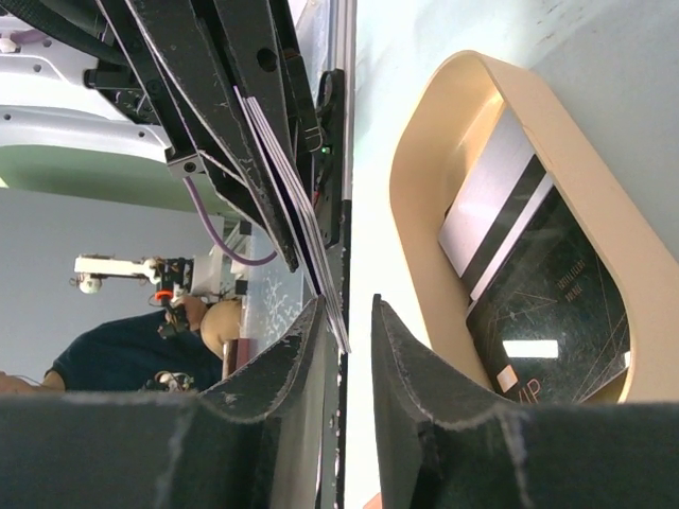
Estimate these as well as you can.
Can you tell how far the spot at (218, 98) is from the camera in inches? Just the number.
6.8
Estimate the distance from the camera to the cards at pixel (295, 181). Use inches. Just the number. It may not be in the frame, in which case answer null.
7.1
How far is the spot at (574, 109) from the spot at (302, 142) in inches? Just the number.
5.0
